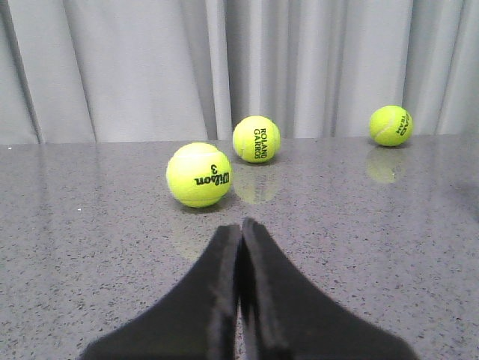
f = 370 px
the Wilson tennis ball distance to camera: 36 cm
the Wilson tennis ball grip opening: 7 cm
